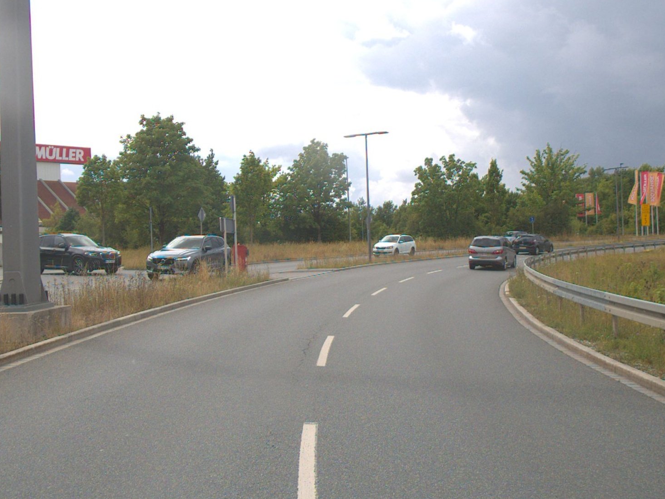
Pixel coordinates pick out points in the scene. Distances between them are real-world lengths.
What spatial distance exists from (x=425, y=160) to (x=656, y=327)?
227 ft

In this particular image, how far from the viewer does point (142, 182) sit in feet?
197

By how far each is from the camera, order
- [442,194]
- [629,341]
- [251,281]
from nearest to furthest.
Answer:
[629,341], [251,281], [442,194]

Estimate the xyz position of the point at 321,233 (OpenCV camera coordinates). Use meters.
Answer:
(-1.09, -1.48, 70.50)

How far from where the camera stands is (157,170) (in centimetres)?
6028

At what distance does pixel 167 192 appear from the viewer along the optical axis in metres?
64.3

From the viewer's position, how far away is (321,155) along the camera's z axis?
68932 mm

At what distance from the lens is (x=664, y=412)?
7212 mm

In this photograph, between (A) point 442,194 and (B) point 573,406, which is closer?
(B) point 573,406

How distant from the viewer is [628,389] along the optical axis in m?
8.42

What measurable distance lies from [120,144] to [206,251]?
37559 mm

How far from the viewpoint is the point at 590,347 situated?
1078cm

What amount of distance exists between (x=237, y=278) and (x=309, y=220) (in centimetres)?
4602

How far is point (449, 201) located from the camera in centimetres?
7664

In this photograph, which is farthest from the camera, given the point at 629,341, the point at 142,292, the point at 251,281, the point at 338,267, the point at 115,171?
the point at 115,171

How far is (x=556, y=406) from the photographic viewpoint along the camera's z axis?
7.29 m

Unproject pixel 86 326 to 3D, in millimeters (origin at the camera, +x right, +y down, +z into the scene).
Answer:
(-4165, 1238, 12325)

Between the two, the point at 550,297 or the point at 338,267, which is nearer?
the point at 550,297

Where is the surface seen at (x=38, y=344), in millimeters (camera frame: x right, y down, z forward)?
(-3972, 1217, 9803)

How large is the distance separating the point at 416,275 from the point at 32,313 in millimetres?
21239

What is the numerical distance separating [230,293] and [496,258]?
60.1ft

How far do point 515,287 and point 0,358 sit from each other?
16260 mm

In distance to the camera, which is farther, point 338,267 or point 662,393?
point 338,267
